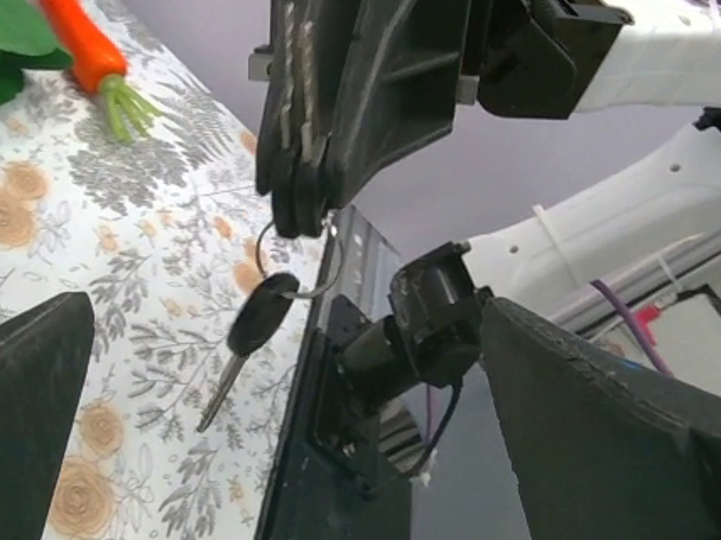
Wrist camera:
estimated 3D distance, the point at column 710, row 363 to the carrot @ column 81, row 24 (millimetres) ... 2898
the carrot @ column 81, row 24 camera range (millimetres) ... 503
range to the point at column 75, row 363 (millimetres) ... 135
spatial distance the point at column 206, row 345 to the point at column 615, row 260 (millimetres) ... 293
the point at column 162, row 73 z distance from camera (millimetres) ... 642
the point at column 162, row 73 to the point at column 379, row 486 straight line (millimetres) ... 438
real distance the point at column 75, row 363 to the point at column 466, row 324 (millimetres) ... 388
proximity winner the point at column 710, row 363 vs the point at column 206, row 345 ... point at column 206, row 345
